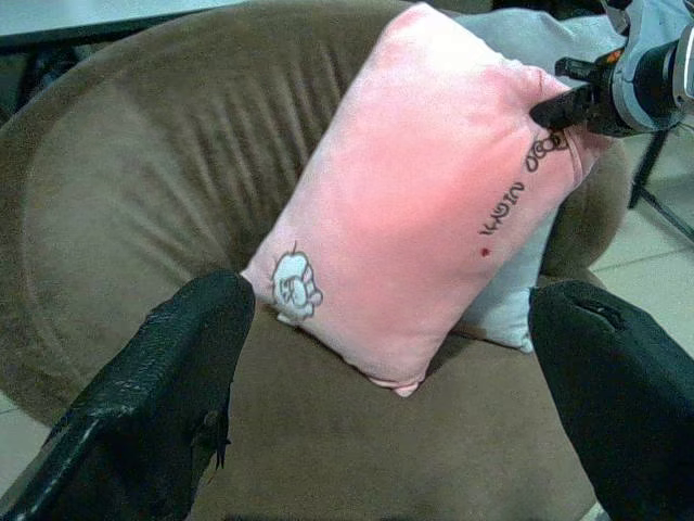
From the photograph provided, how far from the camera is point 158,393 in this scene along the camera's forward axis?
63 mm

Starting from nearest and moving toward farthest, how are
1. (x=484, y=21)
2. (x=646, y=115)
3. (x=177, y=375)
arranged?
(x=177, y=375)
(x=646, y=115)
(x=484, y=21)

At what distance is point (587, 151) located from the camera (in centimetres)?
43.2

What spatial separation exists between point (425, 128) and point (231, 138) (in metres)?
0.323

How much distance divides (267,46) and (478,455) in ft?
2.051

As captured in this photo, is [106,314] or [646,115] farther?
[106,314]

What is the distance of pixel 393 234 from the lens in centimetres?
46.9

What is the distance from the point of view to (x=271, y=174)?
68.4 centimetres

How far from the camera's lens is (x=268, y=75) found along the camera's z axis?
659mm

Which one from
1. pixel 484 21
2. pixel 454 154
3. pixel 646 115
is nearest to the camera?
pixel 646 115

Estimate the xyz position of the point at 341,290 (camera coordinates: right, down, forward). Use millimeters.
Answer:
(-14, 35, 510)

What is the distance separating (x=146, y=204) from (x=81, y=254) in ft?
0.369

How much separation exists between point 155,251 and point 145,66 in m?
0.255

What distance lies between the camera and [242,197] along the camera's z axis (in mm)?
674

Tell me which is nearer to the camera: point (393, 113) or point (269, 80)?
point (393, 113)

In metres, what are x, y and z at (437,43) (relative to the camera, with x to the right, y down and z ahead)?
(0.089, -0.229, 0.470)

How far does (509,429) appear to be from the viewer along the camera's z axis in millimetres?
531

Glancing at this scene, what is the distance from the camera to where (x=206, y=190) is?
0.644 m

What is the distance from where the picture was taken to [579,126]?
16.64 inches

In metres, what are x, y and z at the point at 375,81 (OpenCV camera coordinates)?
(0.024, -0.194, 0.483)

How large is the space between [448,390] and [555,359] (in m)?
0.498

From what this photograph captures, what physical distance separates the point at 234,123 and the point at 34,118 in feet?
0.799
